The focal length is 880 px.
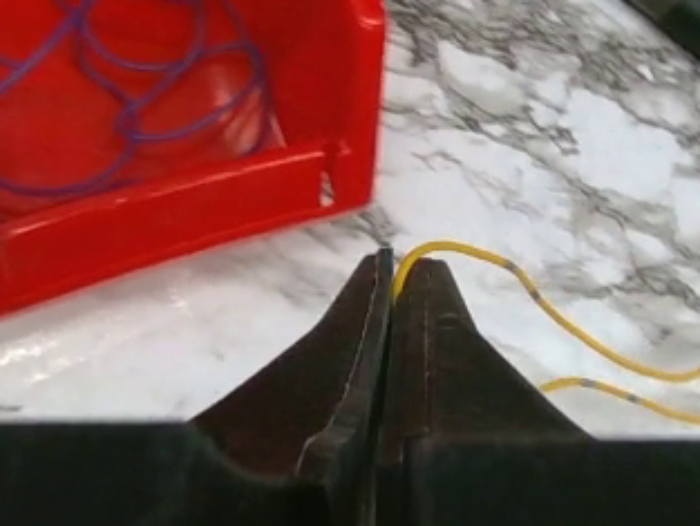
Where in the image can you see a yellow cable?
(620,359)

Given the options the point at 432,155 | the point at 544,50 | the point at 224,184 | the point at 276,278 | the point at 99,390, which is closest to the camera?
the point at 224,184

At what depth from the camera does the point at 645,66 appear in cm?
36.3

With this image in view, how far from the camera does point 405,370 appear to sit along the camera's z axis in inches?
3.75

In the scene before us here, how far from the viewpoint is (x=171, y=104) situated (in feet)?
0.933

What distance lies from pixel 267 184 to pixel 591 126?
158mm

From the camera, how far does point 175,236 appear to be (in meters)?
0.246

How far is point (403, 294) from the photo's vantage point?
4.89 inches

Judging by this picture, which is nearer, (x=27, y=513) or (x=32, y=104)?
(x=27, y=513)

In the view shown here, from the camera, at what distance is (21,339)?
0.262 metres

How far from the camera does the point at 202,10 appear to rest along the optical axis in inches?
11.50

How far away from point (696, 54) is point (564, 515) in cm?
38.4

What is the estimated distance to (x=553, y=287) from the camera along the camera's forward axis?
1.065 ft

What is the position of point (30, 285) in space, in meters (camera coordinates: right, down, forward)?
(-0.080, 0.005, 0.232)

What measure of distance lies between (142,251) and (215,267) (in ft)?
0.143

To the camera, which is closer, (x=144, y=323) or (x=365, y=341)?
(x=365, y=341)

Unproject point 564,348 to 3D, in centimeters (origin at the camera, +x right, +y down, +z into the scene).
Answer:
(7.9, 3.1, 32.1)

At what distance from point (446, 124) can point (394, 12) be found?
4.7 cm

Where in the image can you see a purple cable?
[103, 48]
